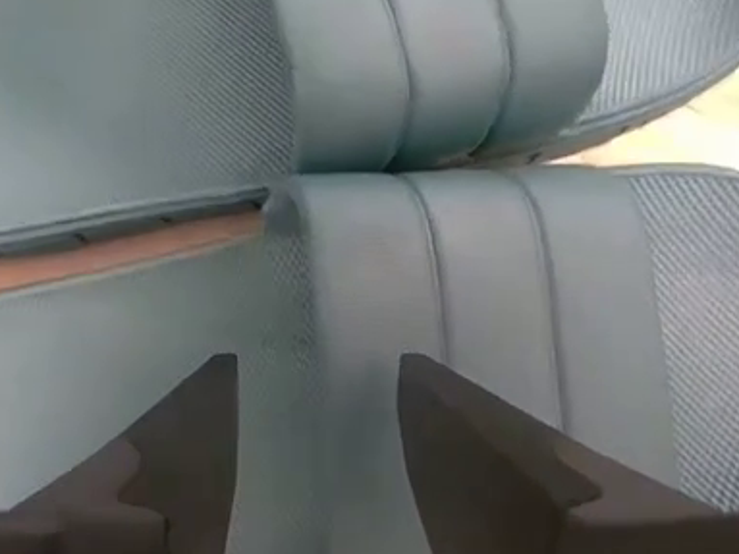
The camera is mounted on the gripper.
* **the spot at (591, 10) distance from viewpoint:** 0.149 meters
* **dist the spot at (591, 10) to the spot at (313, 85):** 0.066 meters
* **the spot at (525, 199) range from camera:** 0.139 meters
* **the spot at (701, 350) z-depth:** 0.156 meters
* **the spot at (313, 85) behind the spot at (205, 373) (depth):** 0.038 meters
